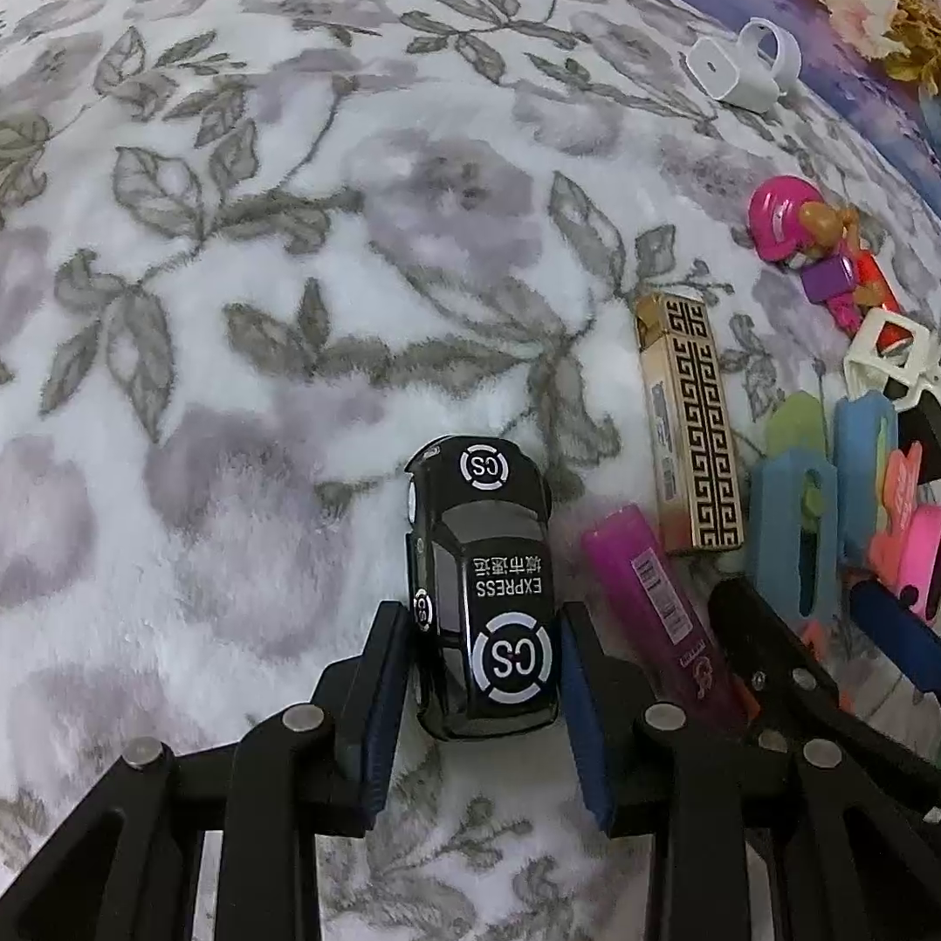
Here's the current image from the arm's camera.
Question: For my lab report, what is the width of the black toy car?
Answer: 0.03 metres

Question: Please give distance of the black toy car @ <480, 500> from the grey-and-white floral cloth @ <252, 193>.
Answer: 0.12 metres

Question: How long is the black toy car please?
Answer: 0.07 metres

